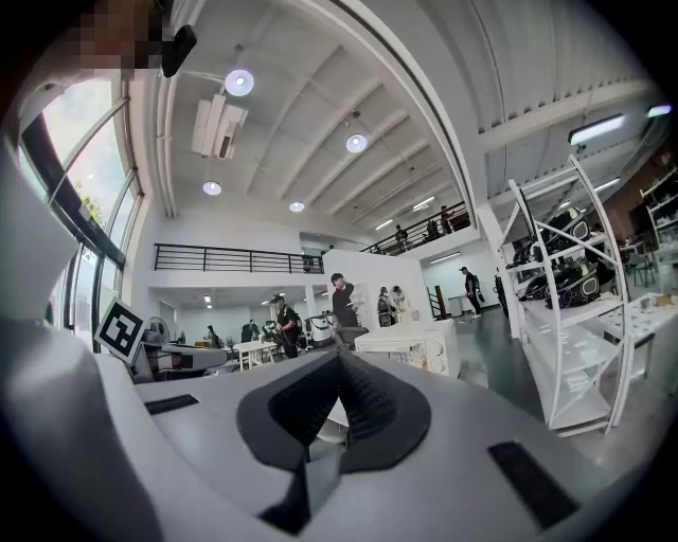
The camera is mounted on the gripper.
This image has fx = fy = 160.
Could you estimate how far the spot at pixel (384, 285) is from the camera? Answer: 178.3 inches.
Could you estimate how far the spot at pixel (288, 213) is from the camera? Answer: 248.8 inches.
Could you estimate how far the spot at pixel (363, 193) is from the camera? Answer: 256.3 inches.
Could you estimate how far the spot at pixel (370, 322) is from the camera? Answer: 184.0 inches.
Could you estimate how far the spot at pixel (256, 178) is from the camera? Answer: 192.0 inches.
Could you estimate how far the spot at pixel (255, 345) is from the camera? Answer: 98.6 inches.
